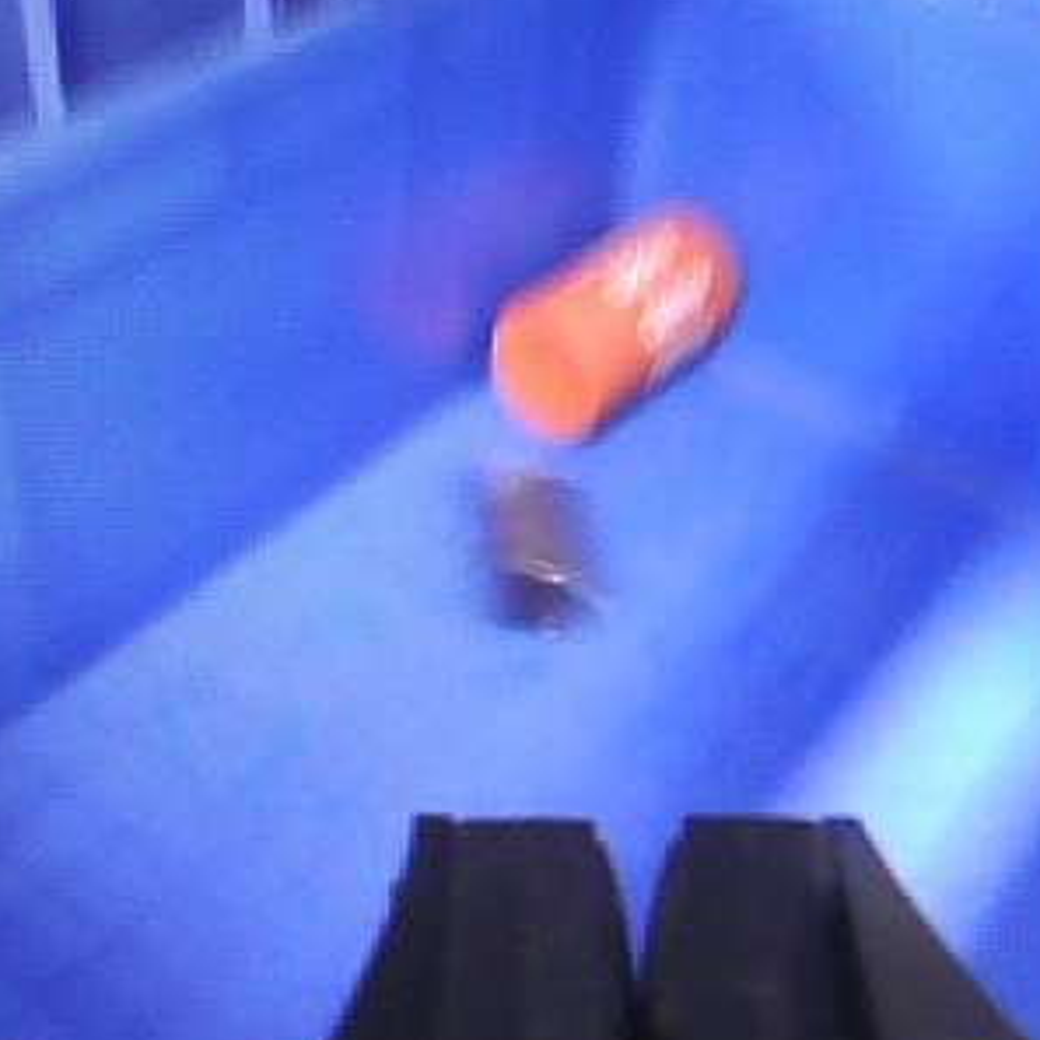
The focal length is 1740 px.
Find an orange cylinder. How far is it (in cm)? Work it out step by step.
Location: (618, 320)
Edge pixels: (574, 261), (661, 379)
Span in pixels = √((661 - 574)² + (379 - 261)²) = 147 px
True span ≈ 4.9 cm
Depth = focal length · true span / span in pixels = 1740 · 4.9 / 147 = 58.0 cm
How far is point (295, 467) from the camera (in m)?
0.508
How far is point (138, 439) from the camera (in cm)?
44.2
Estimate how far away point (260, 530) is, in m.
0.506
